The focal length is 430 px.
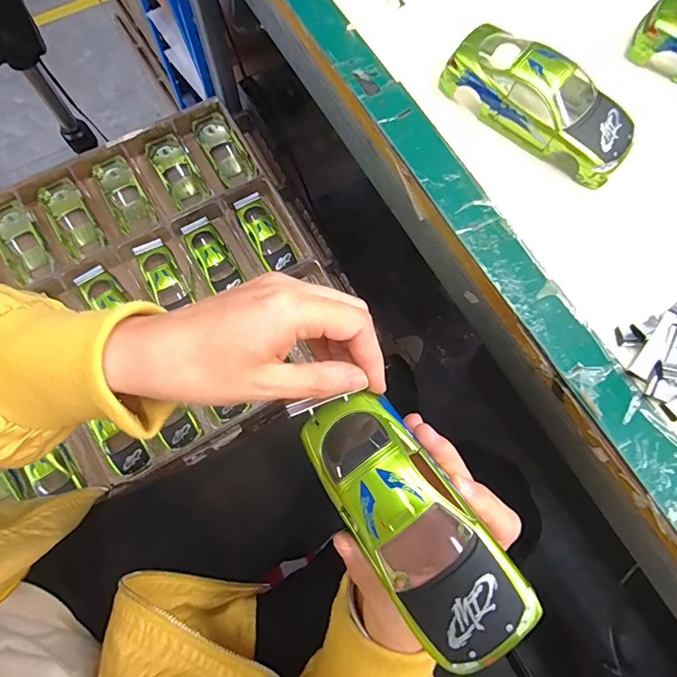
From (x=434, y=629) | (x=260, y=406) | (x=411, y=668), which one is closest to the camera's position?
(x=434, y=629)

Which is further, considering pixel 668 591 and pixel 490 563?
pixel 668 591

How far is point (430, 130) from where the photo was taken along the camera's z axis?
0.959 ft

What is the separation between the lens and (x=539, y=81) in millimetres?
264

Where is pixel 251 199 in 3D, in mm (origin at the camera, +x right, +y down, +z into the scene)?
(-133, -212, 660)

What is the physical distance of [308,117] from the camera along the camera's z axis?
79.4 centimetres

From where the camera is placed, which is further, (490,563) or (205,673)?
(205,673)

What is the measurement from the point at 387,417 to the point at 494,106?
0.701 feet

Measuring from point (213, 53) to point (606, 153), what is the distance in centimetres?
59.5

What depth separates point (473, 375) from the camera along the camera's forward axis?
1052mm

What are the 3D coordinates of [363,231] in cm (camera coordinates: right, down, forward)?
(6.7, -28.6, 116.1)

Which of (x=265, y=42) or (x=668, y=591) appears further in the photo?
(x=265, y=42)

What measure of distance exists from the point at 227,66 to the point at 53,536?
682mm

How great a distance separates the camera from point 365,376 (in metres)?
0.21

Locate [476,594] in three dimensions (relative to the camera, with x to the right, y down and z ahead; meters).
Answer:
(0.056, 0.105, 0.177)

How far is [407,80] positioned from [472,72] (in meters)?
0.05

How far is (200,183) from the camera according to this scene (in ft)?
2.19

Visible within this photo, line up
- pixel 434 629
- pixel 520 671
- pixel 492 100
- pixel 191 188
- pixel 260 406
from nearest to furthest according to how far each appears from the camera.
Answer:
1. pixel 434 629
2. pixel 492 100
3. pixel 260 406
4. pixel 191 188
5. pixel 520 671

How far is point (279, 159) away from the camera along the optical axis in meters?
0.82

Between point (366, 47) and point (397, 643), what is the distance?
37.6 centimetres

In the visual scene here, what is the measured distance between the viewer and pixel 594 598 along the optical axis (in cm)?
91.5

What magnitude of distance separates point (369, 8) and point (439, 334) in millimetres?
771

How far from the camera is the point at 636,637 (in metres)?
0.91
